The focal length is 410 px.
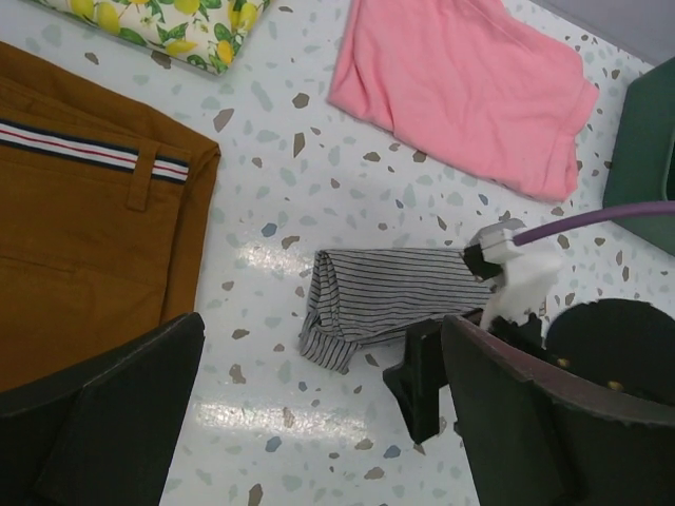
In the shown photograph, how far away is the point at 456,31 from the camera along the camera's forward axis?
0.462 metres

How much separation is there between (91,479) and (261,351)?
0.297 meters

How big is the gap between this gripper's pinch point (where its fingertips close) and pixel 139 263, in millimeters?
225

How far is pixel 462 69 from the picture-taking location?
46.3 cm

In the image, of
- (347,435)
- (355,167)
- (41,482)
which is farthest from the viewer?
(355,167)

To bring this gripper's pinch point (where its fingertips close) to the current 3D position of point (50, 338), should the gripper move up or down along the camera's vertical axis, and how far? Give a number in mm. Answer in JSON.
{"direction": "down", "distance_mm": 35}

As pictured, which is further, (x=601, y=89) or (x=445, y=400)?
(x=601, y=89)

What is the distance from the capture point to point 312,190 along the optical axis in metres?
0.404

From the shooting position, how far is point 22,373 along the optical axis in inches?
11.27

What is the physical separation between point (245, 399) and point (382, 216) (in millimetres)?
220

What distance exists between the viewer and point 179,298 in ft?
1.093

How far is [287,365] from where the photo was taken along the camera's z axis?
1.251 feet

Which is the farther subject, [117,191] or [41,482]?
[117,191]

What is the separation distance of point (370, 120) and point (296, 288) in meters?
0.187

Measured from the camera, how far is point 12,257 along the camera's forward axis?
29.3 centimetres

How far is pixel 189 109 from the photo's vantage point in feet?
1.221

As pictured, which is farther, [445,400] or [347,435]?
[445,400]

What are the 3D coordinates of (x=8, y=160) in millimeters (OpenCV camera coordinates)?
(-243, -69, 294)

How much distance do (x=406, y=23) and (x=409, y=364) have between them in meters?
0.362

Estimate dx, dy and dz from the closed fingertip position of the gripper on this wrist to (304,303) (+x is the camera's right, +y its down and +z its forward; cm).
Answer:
(-3.0, 2.0, 24.3)

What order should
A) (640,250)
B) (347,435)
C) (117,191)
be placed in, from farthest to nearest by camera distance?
(640,250) → (347,435) → (117,191)

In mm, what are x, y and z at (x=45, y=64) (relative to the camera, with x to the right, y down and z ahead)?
(-236, -151, 321)

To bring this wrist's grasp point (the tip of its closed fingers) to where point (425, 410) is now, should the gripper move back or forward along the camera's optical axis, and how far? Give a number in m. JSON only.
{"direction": "forward", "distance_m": 0.149}

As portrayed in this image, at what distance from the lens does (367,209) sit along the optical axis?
1.385 feet

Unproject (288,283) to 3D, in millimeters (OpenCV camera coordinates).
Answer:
(-53, 25, 388)

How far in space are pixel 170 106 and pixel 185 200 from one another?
9.3cm

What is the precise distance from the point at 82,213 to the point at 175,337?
0.785ft
